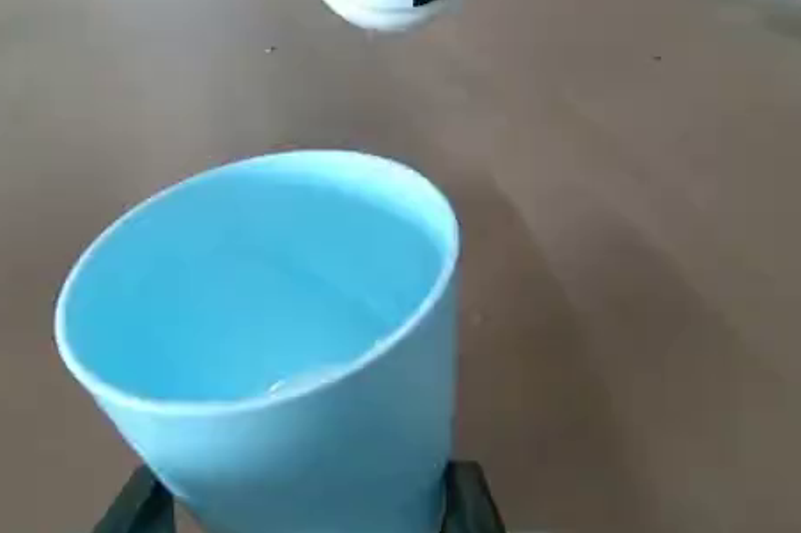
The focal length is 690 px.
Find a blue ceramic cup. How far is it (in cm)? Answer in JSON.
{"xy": [256, 324], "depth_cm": 18.2}
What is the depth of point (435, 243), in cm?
14.3
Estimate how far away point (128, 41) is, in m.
0.565
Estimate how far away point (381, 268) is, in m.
0.168
